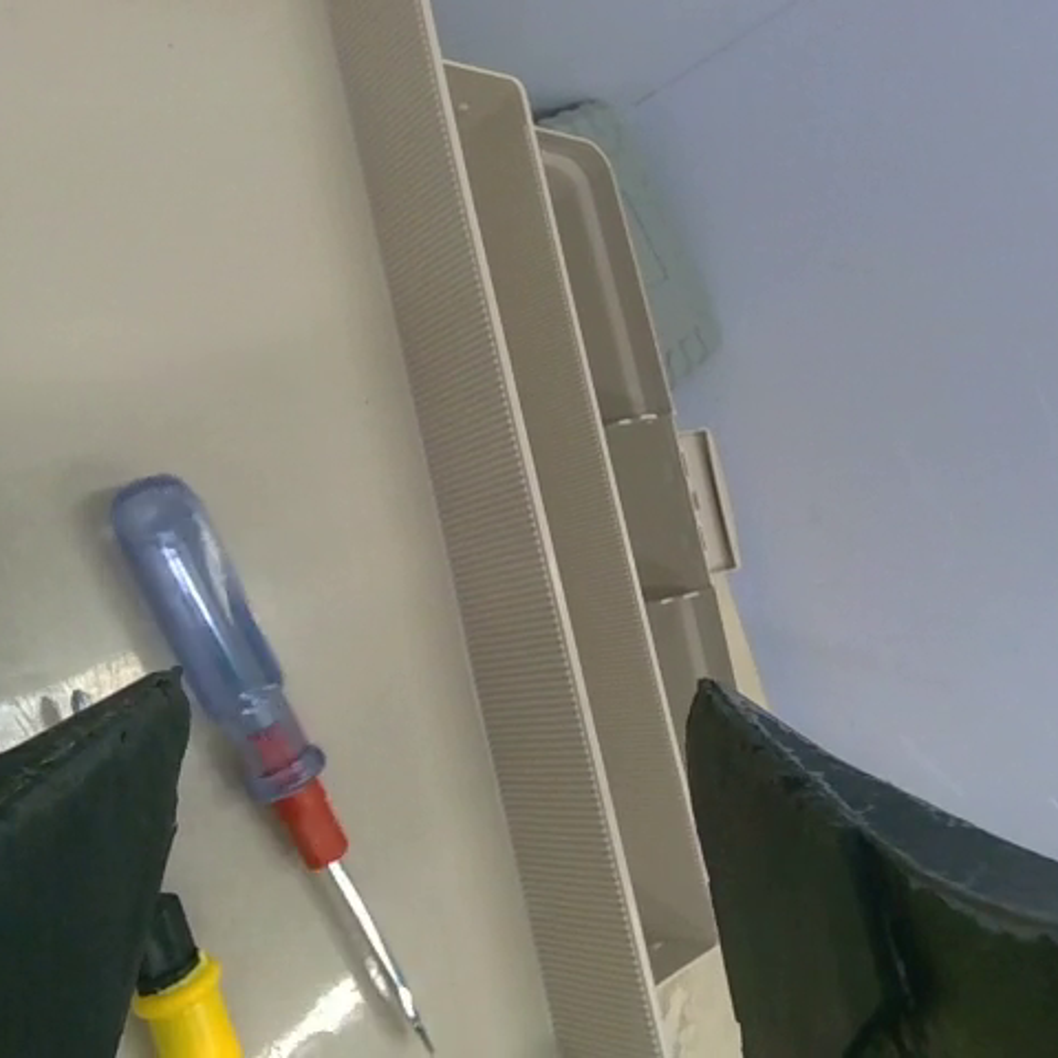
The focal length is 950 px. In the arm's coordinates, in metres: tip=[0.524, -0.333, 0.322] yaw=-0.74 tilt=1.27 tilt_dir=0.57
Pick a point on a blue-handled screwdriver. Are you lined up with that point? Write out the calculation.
Blue-handled screwdriver: pixel (201, 618)
Spot straight below the gripper: (167, 748)
Error right in the image ≈ -0.002 m
Error up in the image ≈ 0.028 m
Image right, in the arm's axes = (cos(yaw), sin(yaw)) = (cos(-0.74), sin(-0.74)) = (0.738, -0.674)
Image up, in the arm's axes = (-sin(yaw), cos(yaw)) = (0.674, 0.738)
Move = error right · image right + error up · image up = -0.002 · (0.738, -0.674) + 0.028 · (0.674, 0.738) = (0.017, 0.022) m
Goal = tip + move = (0.524, -0.333) + (0.017, 0.022) = (0.541, -0.311) m
Distance to move = √(0.017² + 0.022²) = 0.028 m
Lined up (within 0.02 m)? 0.028 ≥ 0.02, so no
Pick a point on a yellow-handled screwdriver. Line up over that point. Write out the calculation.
Yellow-handled screwdriver: pixel (181, 1001)
Spot straight below the gripper: (167, 748)
Error right in the image ≈ 0.004 m
Error up in the image ≈ -0.053 m
Image right, in the arm's axes = (cos(yaw), sin(yaw)) = (cos(-0.74), sin(-0.74)) = (0.738, -0.674)
Image up, in the arm's axes = (-sin(yaw), cos(yaw)) = (0.674, 0.738)
Move = error right · image right + error up · image up = 0.004 · (0.738, -0.674) + (-0.053) · (0.674, 0.738) = (-0.033, -0.042) m
Goal = tip + move = (0.524, -0.333) + (-0.033, -0.042) = (0.491, -0.375) m
Distance to move = √((-0.033)² + (-0.042)²) = 0.053 m
Lined up to begin with (within 0.02 m)? 0.053 ≥ 0.02, so no
